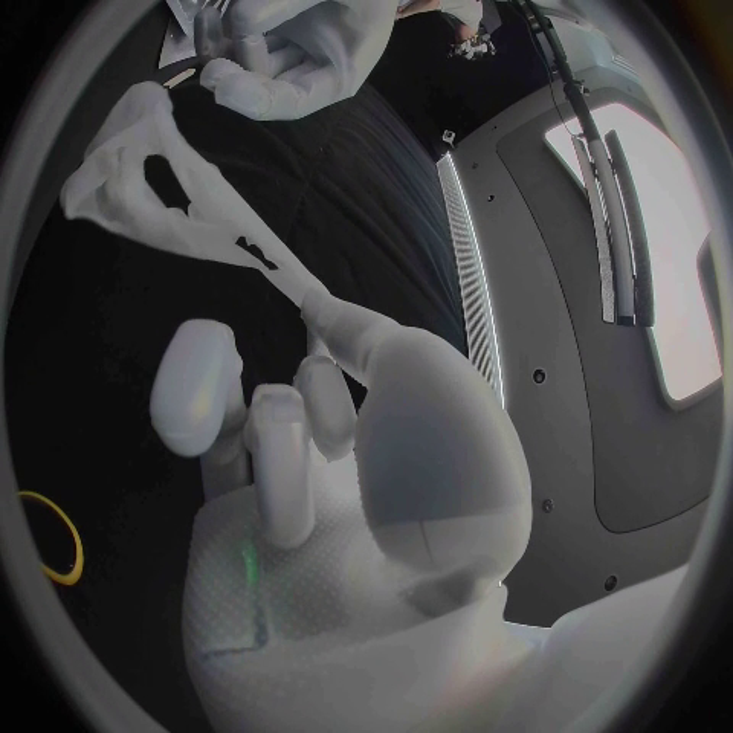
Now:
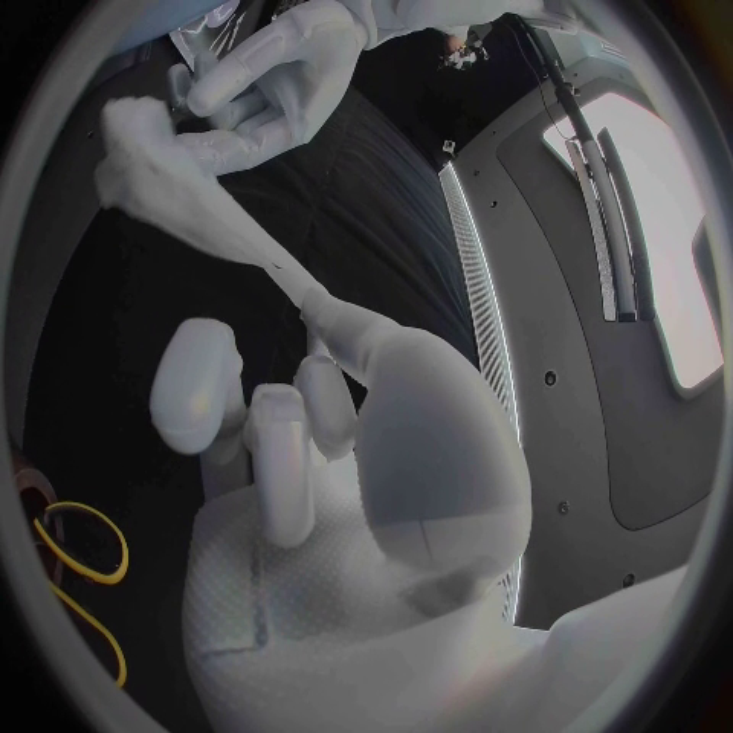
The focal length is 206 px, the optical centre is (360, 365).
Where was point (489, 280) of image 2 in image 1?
[482, 273]
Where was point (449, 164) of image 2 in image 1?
[448, 154]
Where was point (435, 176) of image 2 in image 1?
[433, 165]
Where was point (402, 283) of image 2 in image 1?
[394, 268]
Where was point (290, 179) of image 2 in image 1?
[282, 153]
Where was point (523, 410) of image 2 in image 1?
[510, 405]
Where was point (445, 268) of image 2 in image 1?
[438, 257]
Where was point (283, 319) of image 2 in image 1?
[266, 298]
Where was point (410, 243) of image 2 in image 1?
[403, 229]
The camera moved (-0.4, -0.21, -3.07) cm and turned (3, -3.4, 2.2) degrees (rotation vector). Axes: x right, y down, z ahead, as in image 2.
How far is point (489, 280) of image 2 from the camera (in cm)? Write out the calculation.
Same point in image 1: (482, 273)
Lens distortion: too large to triangulate
Depth by eye ≈ 143.4 cm
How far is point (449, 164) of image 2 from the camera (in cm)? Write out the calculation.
Same point in image 1: (448, 154)
Lens distortion: too large to triangulate
Depth by eye ≈ 191.2 cm
